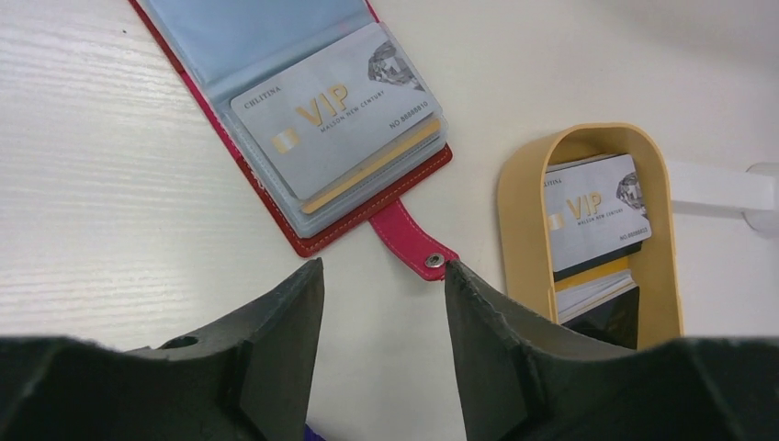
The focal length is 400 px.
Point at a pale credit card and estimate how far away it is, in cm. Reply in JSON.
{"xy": [342, 103], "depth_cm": 18.8}
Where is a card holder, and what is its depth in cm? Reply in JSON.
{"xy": [212, 31], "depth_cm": 17.4}
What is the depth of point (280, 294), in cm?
10.6
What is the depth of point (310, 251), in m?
0.195
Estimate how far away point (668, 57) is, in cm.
30.9
